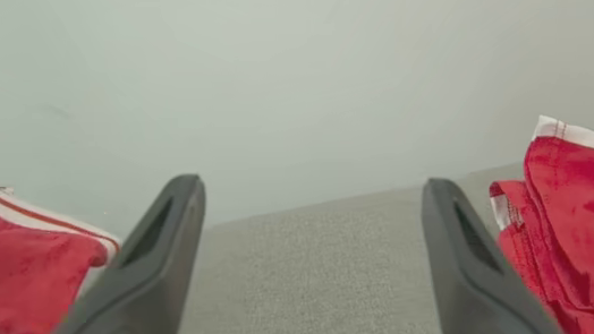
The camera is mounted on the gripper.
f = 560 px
Query: Find the depth of pixel column 273, row 225. No need to be exact.
Result: 47 centimeters
Query: Give the 3D distance separating pixel column 552, row 233 and pixel column 485, row 43. No need to be exact.
Result: 48 centimeters
Query: What depth does the camera see pixel column 127, row 275 at? No need to be exact.
Result: 8 centimeters
Query: Give me the direct distance from pixel column 380, row 86 to pixel column 128, row 59. No need to be exact.
Result: 32 centimeters
